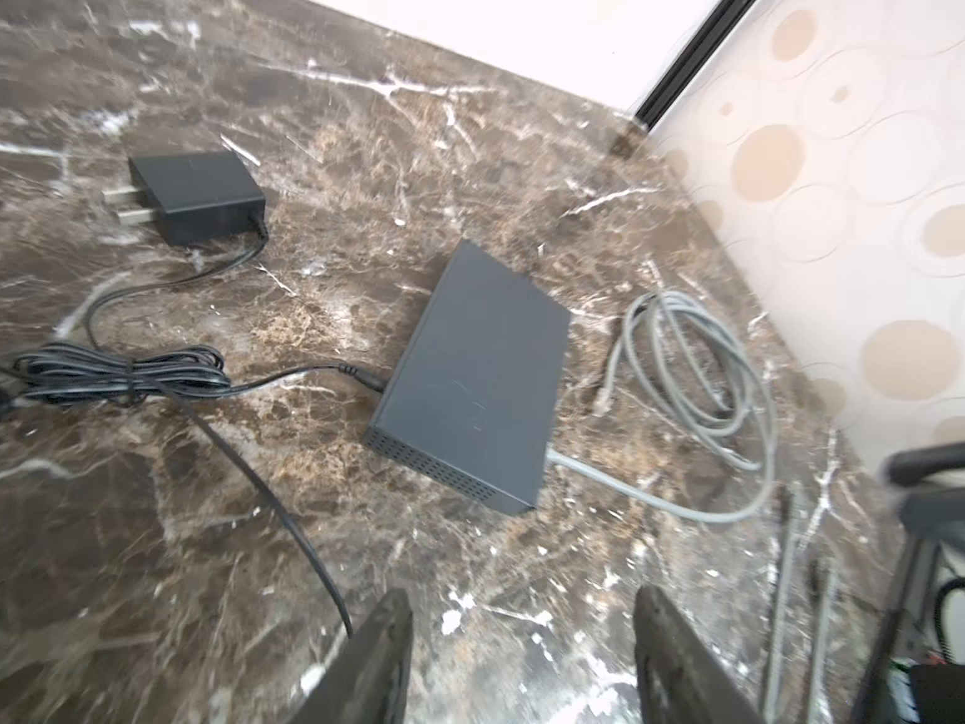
If a marble started at the plug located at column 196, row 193 and rolled straight toward the right edge of the photo, would it cross the photo's centre line?
yes
Should a stitched panorama frame go on the right or left edge to reveal more space on the plug's side of the gripper?
left
